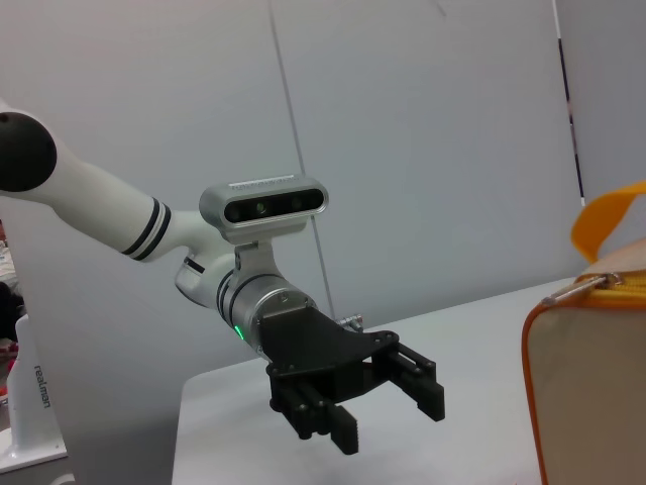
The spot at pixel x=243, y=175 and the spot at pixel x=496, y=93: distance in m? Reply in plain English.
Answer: Roughly 0.386 m in a straight line.
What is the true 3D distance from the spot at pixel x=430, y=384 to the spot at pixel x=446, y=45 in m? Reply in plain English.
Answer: About 0.606 m apart.
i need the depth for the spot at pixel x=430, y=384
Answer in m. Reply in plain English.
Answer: The spot at pixel x=430, y=384 sits about 0.412 m away.
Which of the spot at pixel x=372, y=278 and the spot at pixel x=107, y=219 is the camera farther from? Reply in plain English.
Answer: I'd go with the spot at pixel x=372, y=278.
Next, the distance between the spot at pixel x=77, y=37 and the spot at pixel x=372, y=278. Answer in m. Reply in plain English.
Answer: Estimated: 0.510 m.
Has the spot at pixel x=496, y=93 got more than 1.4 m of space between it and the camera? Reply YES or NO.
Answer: NO
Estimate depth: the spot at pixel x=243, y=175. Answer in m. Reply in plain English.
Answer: 0.848 m or so.
